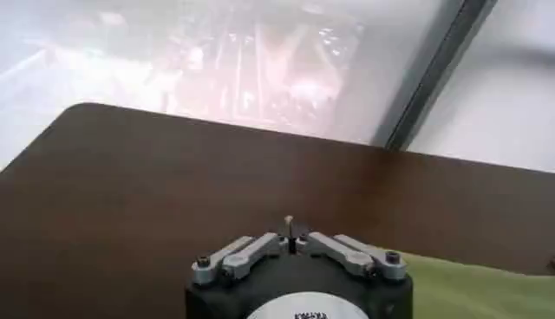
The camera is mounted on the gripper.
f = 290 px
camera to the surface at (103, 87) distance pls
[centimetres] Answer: Roughly 52.7 cm
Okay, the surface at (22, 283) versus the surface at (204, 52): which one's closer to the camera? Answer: The surface at (22, 283)
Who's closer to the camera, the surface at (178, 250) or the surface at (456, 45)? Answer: The surface at (178, 250)
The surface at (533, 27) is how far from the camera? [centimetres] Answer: Roughly 55.4 cm
